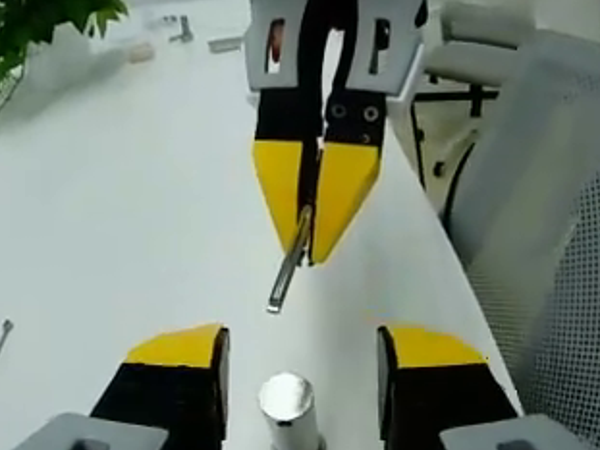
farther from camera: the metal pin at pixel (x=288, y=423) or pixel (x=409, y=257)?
pixel (x=409, y=257)
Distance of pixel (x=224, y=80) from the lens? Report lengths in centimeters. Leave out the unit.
61.1
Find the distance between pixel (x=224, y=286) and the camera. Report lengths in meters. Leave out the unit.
0.270
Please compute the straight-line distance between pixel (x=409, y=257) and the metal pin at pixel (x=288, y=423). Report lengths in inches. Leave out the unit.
6.8
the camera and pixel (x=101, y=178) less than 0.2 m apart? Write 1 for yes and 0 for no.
0
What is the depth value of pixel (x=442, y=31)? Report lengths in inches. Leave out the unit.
70.4
